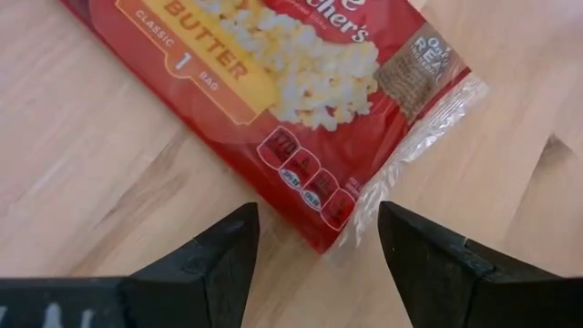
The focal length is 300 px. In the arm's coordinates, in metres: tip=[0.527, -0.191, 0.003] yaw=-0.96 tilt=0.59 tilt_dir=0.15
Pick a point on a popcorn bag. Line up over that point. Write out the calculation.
Popcorn bag: at (302, 81)
Spot straight below the gripper: (321, 218)
Gap right in the picture ~ -0.012 m
Gap up in the picture ~ 0.046 m
Picture right, in the arm's axes = (cos(yaw), sin(yaw)) = (cos(-0.96), sin(-0.96)) = (0.574, -0.819)
Picture up, in the arm's axes = (-sin(yaw), cos(yaw)) = (0.819, 0.574)
Move = gap right * picture right + gap up * picture up = -0.012 * (0.574, -0.819) + 0.046 * (0.819, 0.574) = (0.031, 0.036) m
Target = tip + move = (0.527, -0.191) + (0.031, 0.036) = (0.558, -0.155) m
Distance to move = sqrt(0.031**2 + 0.036**2) = 0.048 m
Lined up before moving (within 0.02 m)? 0.048 >= 0.02, so no
